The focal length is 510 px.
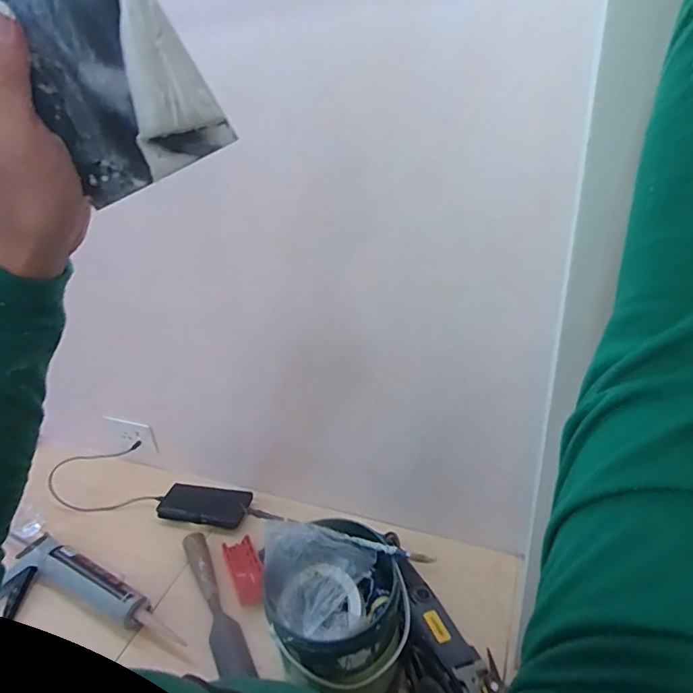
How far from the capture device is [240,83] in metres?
0.66

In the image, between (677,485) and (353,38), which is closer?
(677,485)

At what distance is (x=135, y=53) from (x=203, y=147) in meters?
0.06

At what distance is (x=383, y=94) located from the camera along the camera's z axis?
64.4 cm

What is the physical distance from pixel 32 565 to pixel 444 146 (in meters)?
0.93

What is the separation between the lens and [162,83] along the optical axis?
29.5 centimetres

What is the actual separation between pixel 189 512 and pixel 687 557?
92.4 centimetres

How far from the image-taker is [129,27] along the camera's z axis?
281 mm

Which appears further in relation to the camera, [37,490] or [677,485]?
[37,490]

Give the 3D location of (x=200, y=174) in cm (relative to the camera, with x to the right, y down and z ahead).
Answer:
(-20.3, -23.9, 71.3)

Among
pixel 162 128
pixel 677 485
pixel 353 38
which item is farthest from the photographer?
pixel 353 38

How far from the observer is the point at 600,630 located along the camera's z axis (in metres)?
0.18

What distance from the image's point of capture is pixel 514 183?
2.073 ft

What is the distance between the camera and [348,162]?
0.70m

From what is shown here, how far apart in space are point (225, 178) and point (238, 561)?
626 millimetres

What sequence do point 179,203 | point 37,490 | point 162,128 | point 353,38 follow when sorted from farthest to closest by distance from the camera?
point 37,490 > point 179,203 > point 353,38 > point 162,128

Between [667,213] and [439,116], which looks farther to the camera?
[439,116]

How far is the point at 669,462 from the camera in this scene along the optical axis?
20.0 centimetres

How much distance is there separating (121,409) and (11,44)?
2.863ft

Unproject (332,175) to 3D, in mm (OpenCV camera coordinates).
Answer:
(-20, -240, 721)

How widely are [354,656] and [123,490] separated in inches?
26.87

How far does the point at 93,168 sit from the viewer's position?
306mm

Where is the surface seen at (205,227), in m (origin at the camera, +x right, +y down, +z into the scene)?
(-0.214, -0.180, 0.778)
